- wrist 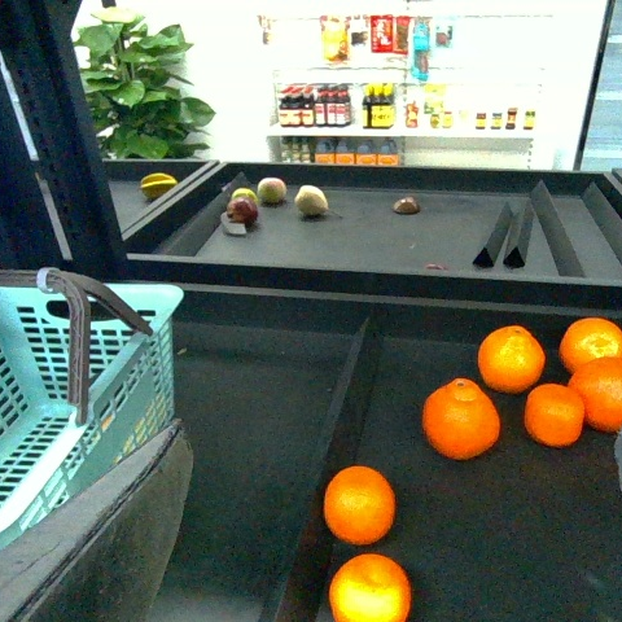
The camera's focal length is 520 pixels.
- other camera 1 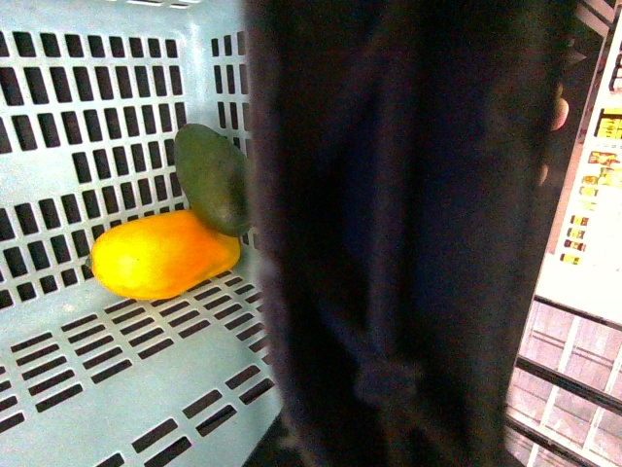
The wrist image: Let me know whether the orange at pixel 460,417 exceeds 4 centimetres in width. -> Yes.
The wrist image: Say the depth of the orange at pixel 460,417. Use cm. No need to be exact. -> 63
